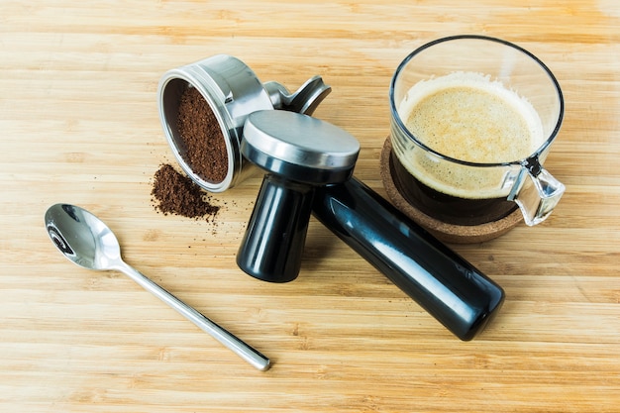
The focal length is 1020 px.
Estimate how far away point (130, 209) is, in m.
0.522
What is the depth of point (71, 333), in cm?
48.7
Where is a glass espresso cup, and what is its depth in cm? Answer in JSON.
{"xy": [474, 131], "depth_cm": 49.1}
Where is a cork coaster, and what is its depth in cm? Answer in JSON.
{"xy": [438, 225], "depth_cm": 49.6}
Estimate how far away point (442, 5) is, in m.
0.594
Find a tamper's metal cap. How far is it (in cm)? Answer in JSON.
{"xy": [299, 147], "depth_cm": 45.0}
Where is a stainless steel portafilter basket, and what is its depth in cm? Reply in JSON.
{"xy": [229, 108], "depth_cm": 48.4}
